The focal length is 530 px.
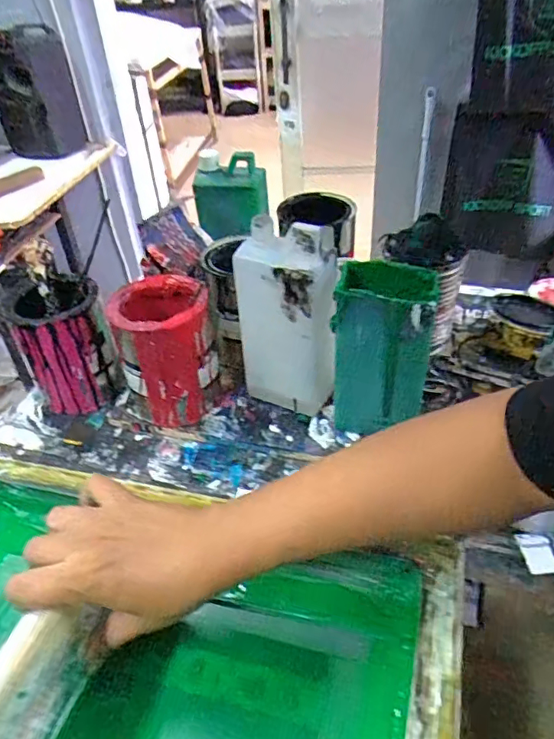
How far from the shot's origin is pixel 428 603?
39.5 centimetres

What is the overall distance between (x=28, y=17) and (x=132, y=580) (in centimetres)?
176.0

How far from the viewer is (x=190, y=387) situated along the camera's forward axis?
597 millimetres

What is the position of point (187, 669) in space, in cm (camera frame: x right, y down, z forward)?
(-7.0, 23.5, 41.5)

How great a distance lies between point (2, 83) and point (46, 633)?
180.2cm

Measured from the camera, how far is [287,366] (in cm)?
59.6

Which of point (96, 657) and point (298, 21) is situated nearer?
point (96, 657)

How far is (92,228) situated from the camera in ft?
6.29

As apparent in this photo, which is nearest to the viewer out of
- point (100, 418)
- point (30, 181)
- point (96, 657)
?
point (96, 657)

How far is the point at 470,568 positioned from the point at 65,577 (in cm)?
35.4

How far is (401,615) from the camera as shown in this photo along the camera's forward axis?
425mm

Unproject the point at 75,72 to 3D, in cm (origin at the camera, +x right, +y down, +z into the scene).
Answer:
(-64.2, -94.6, 169.2)

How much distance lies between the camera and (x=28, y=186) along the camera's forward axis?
1538 millimetres

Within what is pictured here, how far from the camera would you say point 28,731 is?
0.34m

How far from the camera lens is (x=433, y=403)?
2.101ft

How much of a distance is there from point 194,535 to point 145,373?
25.8 cm

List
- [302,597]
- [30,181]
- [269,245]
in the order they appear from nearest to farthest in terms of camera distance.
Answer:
[302,597], [269,245], [30,181]

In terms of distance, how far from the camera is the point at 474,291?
847 millimetres

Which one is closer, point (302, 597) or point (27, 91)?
point (302, 597)

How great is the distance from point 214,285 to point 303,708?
42.9 centimetres

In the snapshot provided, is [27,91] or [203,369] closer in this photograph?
[203,369]

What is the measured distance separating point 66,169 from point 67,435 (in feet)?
4.03

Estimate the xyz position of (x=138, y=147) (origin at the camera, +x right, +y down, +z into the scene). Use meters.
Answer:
(-0.552, -0.888, 2.123)
